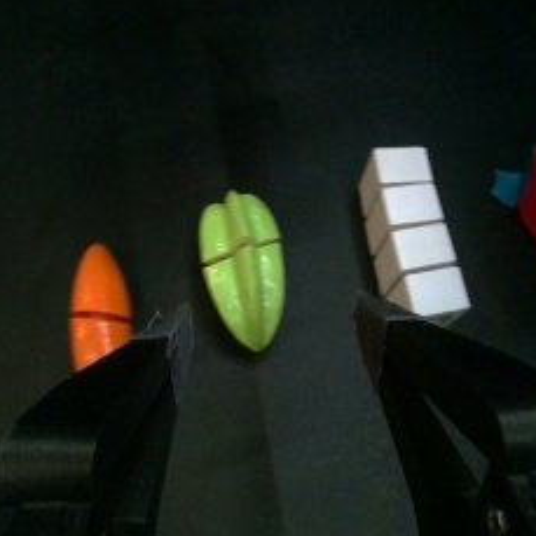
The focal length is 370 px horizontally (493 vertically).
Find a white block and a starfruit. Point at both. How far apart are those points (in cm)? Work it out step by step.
White block: pixel (415, 232), depth ≈ 22.8 cm
Starfruit: pixel (242, 272), depth ≈ 21.5 cm
Offset across the image ≈ 10.9 cm
Depth offset = 22.8 - 21.5 = 1.3 cm
Straight-line distance = √(offset across the image² + depth offset²) = √(10.9² + 1.3²) = 11.0 cm
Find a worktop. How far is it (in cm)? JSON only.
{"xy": [307, 69], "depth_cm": 31.5}
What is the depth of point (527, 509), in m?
0.07
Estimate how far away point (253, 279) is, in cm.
21.3
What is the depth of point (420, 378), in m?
0.10
